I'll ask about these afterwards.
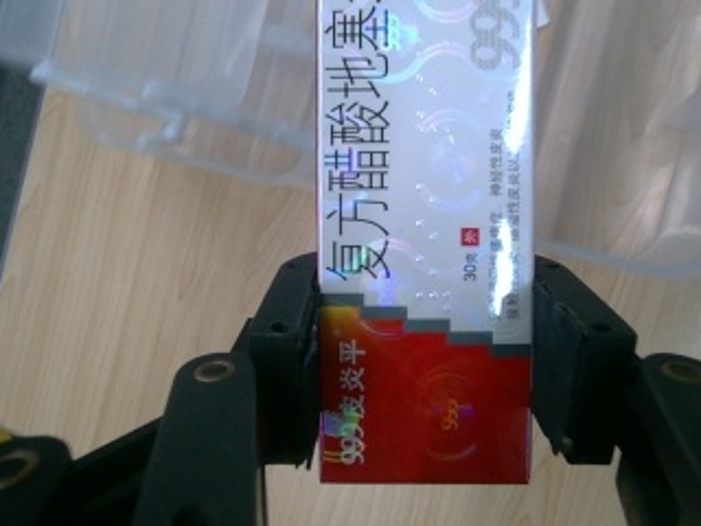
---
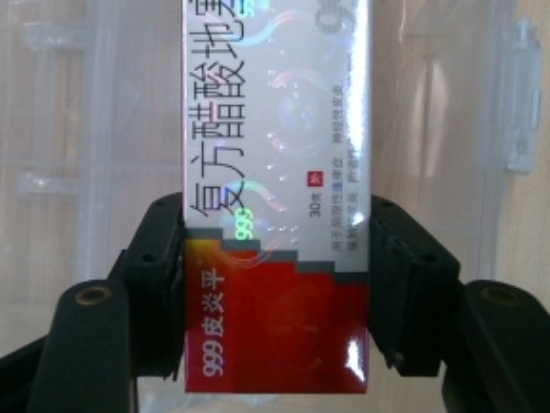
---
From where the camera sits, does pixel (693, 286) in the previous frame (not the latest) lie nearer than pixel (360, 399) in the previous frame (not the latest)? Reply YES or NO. NO
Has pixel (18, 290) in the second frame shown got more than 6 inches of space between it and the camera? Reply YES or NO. YES
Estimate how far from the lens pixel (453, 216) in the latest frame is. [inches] 11.3 inches
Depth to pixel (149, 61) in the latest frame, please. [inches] 11.6 inches
